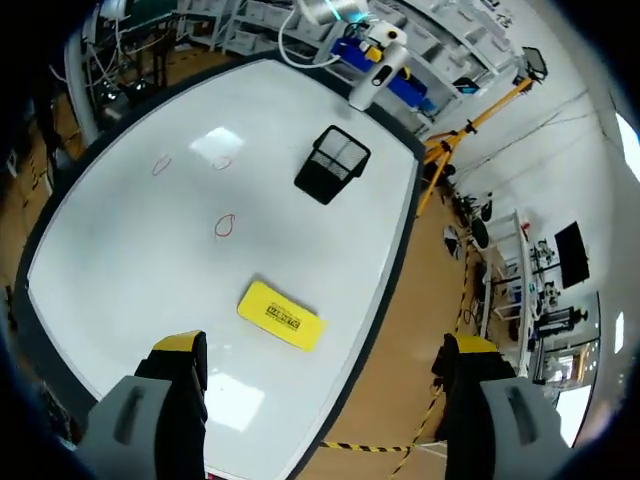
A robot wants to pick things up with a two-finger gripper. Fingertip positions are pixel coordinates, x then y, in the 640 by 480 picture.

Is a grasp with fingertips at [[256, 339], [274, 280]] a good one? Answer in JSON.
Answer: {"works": true}

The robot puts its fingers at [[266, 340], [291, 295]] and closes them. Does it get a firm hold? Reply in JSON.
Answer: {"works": true}

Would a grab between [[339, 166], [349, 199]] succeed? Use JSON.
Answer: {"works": true}

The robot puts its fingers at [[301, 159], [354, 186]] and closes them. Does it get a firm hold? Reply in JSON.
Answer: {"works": true}

